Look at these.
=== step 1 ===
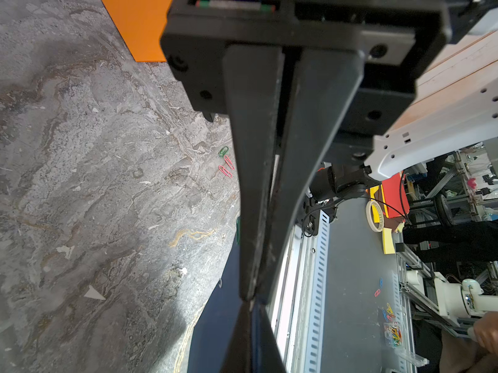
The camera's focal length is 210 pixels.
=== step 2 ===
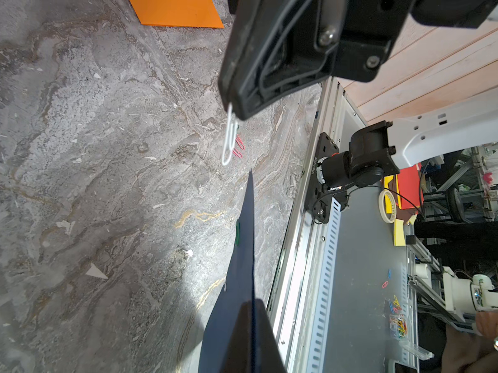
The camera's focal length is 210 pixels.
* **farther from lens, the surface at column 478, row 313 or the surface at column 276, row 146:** The surface at column 478, row 313.
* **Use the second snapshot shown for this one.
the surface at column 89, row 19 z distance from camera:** 0.24 meters.
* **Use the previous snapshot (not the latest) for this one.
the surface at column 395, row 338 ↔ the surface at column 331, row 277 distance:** 0.30 meters.
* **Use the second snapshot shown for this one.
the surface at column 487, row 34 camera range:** 0.46 meters.
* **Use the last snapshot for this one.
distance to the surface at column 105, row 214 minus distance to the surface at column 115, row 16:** -0.05 meters.
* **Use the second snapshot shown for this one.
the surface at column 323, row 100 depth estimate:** 0.54 meters.
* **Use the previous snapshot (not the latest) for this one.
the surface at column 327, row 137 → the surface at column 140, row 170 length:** 0.26 meters.
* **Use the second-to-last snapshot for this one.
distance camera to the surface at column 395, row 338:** 0.54 meters.
